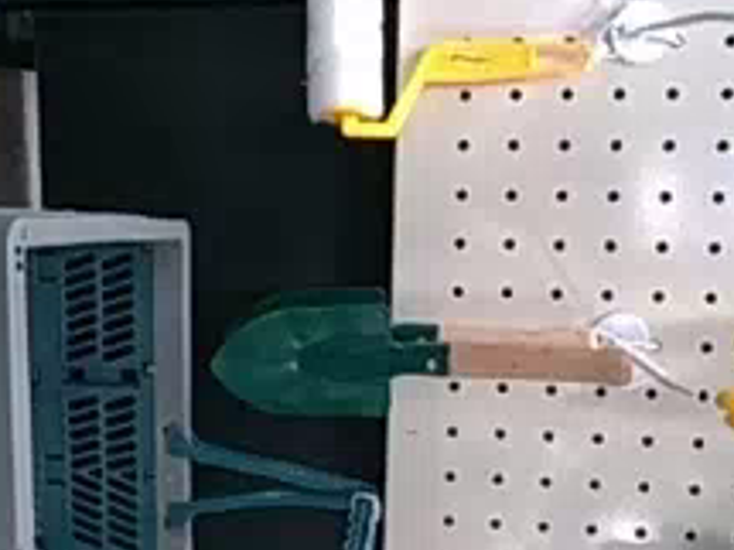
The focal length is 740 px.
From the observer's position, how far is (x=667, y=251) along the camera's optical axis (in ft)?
1.513

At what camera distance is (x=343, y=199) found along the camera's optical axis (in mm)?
505

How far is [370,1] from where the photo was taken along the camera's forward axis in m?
0.433

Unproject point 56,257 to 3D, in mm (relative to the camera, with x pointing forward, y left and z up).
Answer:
(421, 183, 10)

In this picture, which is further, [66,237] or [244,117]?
[244,117]

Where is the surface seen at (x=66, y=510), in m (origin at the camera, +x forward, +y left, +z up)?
(0.430, 0.185, -0.145)

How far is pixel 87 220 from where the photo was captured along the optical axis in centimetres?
28.8

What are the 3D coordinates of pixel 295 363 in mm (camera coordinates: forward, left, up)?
(435, 43, -53)

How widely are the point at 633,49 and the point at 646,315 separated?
6.14 inches

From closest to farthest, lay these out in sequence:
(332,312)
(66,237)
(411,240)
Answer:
(66,237) < (332,312) < (411,240)

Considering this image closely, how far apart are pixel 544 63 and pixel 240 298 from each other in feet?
0.802

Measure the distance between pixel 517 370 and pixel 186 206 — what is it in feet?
0.824

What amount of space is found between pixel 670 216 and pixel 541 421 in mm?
144

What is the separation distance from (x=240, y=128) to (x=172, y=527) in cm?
26.6

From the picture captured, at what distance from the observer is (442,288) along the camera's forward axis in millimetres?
466

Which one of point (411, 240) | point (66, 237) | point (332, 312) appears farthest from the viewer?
point (411, 240)

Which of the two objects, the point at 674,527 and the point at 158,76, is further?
the point at 158,76

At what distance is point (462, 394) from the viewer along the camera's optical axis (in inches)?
18.25

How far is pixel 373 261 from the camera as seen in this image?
19.94 inches

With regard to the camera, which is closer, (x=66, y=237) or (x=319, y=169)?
(x=66, y=237)

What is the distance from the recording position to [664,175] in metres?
0.457

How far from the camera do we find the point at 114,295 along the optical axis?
42.5 centimetres

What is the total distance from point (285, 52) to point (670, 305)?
0.959 feet
